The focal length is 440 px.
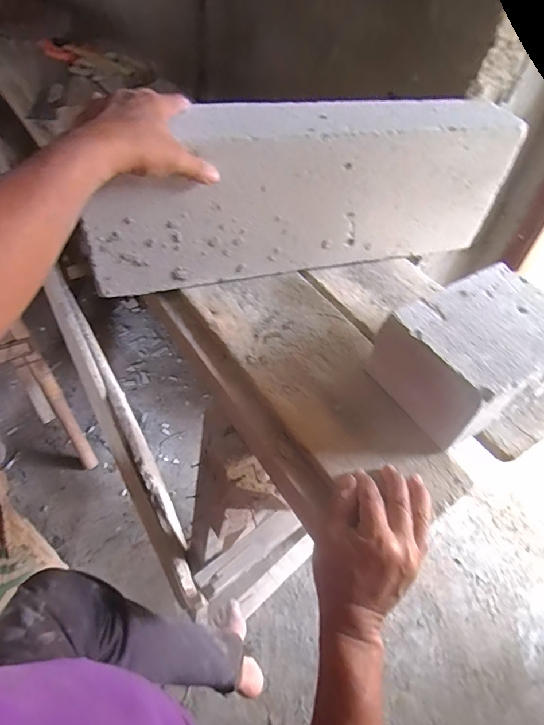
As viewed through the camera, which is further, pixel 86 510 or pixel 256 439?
pixel 86 510

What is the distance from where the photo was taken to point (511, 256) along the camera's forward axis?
39.82 inches

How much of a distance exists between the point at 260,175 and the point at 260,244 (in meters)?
0.097

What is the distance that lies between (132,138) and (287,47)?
2.629ft

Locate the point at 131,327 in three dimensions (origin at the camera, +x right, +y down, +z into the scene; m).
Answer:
(-0.609, -0.150, 1.892)

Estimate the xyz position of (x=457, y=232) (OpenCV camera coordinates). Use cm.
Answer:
(28.5, -20.0, 67.2)

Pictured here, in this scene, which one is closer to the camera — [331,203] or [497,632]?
[331,203]

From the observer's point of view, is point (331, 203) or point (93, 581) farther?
point (93, 581)

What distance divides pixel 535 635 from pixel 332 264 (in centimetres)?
129.4

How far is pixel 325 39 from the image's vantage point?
35.60 inches

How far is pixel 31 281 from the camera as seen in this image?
0.335 meters

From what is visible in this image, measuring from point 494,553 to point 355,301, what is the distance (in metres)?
1.194

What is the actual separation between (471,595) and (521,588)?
0.534 feet

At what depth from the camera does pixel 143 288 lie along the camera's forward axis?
0.571 metres

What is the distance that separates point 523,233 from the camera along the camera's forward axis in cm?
97.1

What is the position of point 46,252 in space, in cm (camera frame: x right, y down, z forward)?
(-17.4, -8.5, 33.9)

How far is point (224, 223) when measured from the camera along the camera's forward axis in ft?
1.755

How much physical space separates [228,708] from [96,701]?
3.597 feet

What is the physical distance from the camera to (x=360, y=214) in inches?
23.33

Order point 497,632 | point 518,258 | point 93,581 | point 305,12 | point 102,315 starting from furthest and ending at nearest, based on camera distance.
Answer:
point 102,315 → point 497,632 → point 518,258 → point 305,12 → point 93,581

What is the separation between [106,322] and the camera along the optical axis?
6.234ft

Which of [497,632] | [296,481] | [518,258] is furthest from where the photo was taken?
[497,632]

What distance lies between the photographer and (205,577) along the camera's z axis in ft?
2.481
